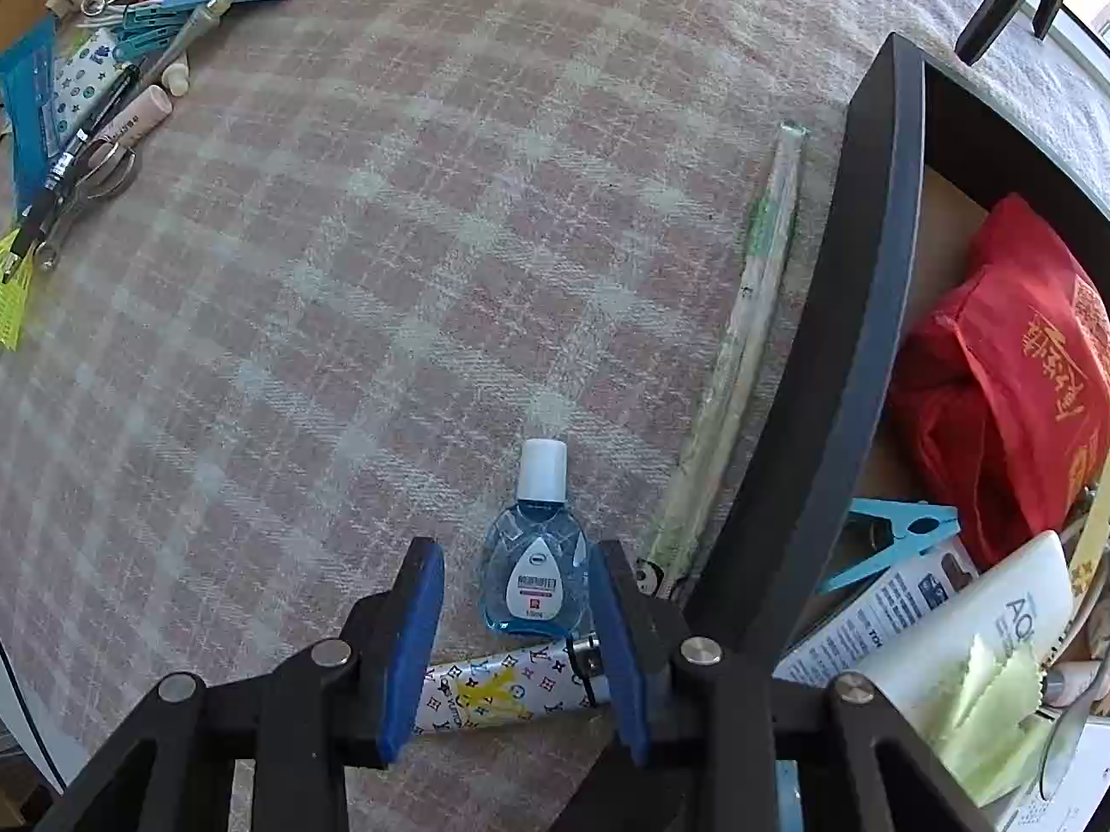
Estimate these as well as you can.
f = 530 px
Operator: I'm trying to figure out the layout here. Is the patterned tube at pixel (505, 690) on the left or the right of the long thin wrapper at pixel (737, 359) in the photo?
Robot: left
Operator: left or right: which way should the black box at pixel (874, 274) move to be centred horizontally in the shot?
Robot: left
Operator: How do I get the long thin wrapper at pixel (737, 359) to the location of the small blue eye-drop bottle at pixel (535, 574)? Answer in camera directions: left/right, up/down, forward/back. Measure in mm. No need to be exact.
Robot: 61 mm left, then 58 mm down, then 14 mm back
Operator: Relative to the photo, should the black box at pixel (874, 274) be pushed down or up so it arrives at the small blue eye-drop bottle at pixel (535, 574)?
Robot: down
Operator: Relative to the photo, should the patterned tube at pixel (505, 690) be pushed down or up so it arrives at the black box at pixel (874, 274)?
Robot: up
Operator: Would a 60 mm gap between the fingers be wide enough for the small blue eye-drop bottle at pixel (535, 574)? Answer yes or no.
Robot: yes
